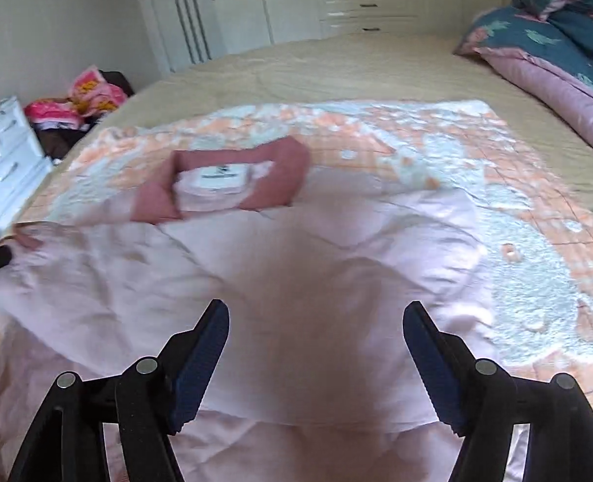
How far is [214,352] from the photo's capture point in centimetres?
9.5

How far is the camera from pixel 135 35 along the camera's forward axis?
217.1cm

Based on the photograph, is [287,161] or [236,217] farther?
[287,161]

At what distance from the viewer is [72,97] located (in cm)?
149.0

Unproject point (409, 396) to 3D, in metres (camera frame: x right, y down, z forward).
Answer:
(0.063, 0.090, 0.147)

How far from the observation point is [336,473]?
132mm

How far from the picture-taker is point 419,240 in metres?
0.198

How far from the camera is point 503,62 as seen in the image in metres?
0.569

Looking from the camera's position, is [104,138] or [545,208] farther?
[104,138]

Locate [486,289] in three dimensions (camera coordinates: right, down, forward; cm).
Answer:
(12.9, 3.4, 17.5)

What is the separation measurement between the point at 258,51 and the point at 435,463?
1502 millimetres

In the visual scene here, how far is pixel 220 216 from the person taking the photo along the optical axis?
10.24 inches

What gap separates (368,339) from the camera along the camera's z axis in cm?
16.7

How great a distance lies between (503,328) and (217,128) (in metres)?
0.531

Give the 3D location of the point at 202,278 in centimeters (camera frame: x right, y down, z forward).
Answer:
(-7.0, 2.8, 21.7)

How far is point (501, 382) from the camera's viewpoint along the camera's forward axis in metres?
0.061

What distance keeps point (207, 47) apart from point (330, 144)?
2.880m

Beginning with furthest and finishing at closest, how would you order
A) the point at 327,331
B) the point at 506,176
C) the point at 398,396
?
the point at 506,176, the point at 327,331, the point at 398,396

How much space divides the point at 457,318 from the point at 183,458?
0.647 ft

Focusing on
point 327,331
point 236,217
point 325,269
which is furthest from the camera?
point 236,217

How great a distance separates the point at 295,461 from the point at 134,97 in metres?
1.371

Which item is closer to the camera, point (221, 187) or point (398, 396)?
point (398, 396)

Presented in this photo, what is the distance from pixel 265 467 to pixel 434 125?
493 millimetres
